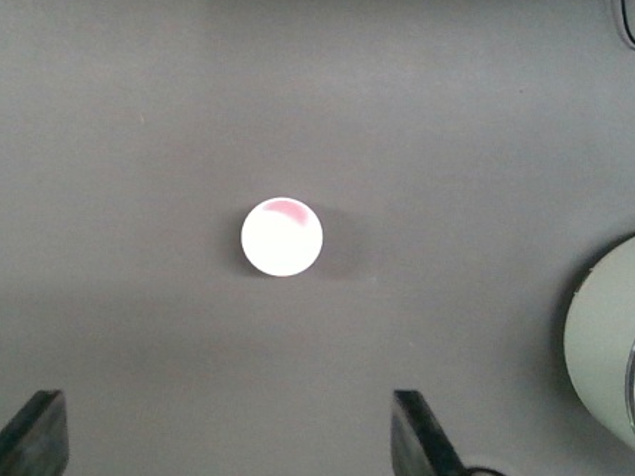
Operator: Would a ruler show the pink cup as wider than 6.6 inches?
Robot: No.
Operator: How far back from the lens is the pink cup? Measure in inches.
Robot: 22.8
